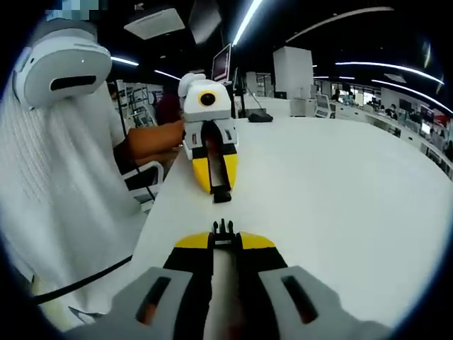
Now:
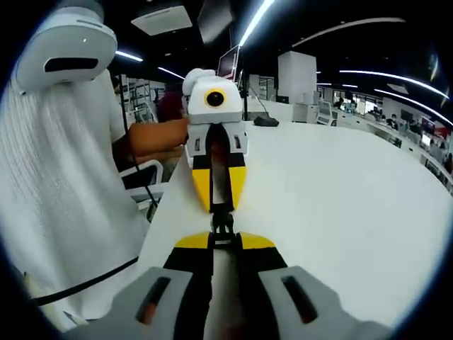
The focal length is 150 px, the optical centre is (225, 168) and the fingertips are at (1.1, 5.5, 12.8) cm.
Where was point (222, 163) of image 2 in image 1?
[217, 156]
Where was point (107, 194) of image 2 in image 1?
[111, 196]
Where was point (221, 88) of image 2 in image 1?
[213, 90]
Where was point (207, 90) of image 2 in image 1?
[200, 92]
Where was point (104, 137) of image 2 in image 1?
[106, 142]
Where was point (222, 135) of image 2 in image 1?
[215, 130]
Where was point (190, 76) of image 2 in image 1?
[184, 79]
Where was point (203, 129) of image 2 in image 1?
[198, 125]
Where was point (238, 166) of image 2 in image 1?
[231, 154]
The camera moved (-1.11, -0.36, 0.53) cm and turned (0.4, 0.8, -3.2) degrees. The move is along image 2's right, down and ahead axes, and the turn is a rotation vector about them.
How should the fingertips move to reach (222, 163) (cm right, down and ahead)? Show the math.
Match in image 1: (217, 156)
Lens distortion: small
Corrected for the turn = (217, 156) rotated by (-0.4, -0.8, 3.2) degrees = (216, 157)
Parallax in x = 216 - 222 = -6 px, too small to triangulate
Depth by eye ~ 24.2 cm
Right of the camera = (x - centre x) * depth / focal length = (222 - 225) * 24.2 / 150 = -0.5 cm
Down from the camera = (y - centre y) * depth / focal length = (163 - 168) * 24.2 / 150 = -0.8 cm
From the fingertips = (right, down, depth) - fingertips = (-0.5, -0.8, 24.2) - (1.1, 5.5, 12.8) = (-1.6, -6.3, 11.4) cm
Would the fingertips close on that exact spot? no
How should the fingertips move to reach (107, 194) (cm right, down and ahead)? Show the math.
Match in image 1: (111, 196)
Lens distortion: too large to triangulate
Depth by eye ~ 18.0 cm
Right of the camera ~ -18.8 cm
Down from the camera ~ 4.1 cm
From the fingertips = (right, down, depth) - fingertips = (-18.8, 4.1, 18.0) - (1.1, 5.5, 12.8) = (-19.9, -1.4, 5.2) cm
Would the fingertips close on that exact spot? no
